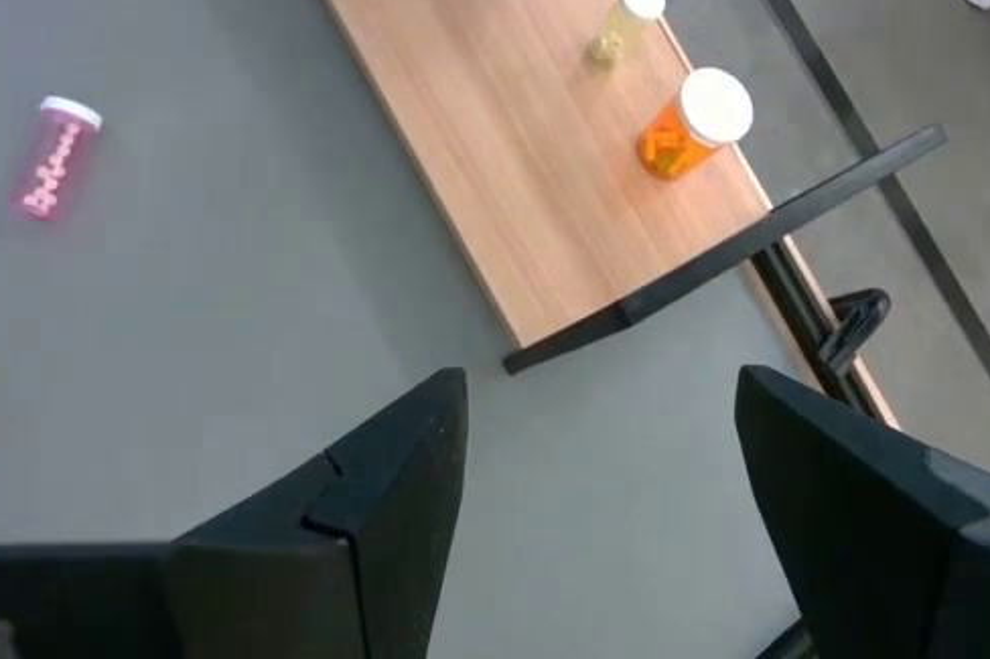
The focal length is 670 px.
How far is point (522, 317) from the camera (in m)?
0.37
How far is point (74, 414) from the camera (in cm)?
33.4
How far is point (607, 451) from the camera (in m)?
0.41
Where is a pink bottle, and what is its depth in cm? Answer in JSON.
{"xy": [69, 122], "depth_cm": 35.3}
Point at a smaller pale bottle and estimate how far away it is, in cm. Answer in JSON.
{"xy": [633, 13], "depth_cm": 36.9}
